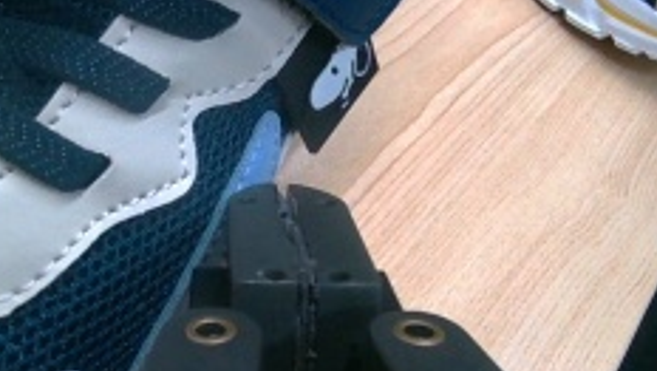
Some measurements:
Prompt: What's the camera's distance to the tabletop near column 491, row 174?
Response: 7.8 inches

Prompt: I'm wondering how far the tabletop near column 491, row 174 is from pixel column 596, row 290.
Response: 1.8 inches

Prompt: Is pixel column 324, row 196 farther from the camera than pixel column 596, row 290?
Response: no

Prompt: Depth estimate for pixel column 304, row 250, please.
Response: 3.5 inches

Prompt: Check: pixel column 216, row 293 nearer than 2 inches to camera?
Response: no

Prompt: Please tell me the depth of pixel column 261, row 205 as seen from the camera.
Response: 4.1 inches

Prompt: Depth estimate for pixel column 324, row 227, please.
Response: 3.9 inches

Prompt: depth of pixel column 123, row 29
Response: 4.2 inches

